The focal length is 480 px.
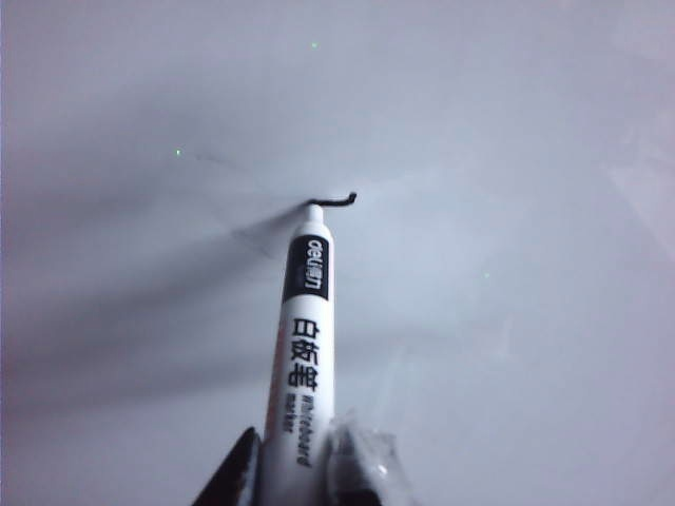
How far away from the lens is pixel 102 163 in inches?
7.76

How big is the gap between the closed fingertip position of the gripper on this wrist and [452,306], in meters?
0.100

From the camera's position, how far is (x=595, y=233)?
15.4 centimetres

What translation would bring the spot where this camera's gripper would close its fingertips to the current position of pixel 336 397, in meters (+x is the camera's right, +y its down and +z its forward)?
(0.006, 0.030, 0.123)

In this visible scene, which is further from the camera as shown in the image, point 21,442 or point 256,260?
point 21,442

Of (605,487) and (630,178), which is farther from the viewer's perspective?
(605,487)

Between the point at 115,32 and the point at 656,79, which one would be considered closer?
the point at 656,79

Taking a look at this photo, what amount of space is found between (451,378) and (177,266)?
0.126 m

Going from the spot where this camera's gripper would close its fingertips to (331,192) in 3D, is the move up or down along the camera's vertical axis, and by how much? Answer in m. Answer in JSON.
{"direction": "up", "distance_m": 0.059}

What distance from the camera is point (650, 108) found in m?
0.135

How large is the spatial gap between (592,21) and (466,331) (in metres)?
0.109

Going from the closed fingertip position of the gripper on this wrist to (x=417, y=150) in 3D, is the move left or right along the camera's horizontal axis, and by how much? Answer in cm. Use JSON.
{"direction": "right", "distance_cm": 3.3}

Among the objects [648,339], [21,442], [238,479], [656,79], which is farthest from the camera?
[21,442]

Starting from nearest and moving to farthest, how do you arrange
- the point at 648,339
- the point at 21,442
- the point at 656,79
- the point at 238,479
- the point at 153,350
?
the point at 238,479, the point at 656,79, the point at 648,339, the point at 153,350, the point at 21,442

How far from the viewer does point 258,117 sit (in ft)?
0.554

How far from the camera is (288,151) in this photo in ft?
0.561

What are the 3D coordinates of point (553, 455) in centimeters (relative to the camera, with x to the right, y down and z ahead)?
(8.6, 8.4, 19.9)

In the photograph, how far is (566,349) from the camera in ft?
0.575

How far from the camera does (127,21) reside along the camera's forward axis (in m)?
0.167

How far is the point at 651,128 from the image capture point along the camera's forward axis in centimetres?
13.7

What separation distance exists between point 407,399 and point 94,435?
7.77 inches

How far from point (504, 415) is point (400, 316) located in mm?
60

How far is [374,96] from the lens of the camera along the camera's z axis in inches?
6.08

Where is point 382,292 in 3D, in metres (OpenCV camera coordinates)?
(0.015, 0.016, 0.187)

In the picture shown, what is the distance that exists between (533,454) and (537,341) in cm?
5.8

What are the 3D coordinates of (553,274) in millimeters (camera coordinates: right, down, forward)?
(71, 8, 164)

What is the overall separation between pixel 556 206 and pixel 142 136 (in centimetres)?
15.2
